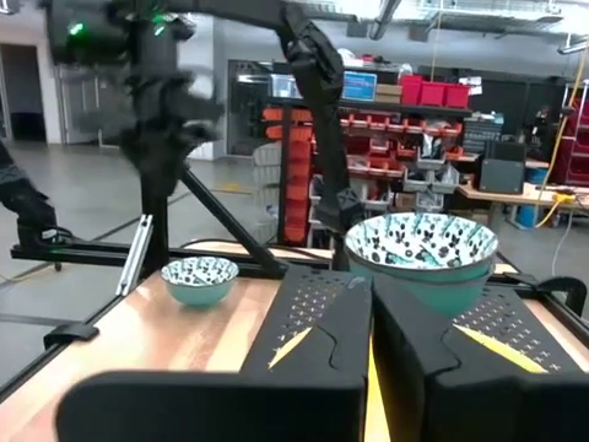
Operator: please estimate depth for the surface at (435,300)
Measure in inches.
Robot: 9.4 in
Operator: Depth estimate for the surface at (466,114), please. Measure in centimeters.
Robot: 209.5 cm
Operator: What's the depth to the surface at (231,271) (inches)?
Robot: 25.7 in
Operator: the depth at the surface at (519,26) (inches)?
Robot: 165.0 in
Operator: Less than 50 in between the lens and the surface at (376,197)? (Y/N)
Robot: N
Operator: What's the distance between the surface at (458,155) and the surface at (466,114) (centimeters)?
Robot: 24.4 cm
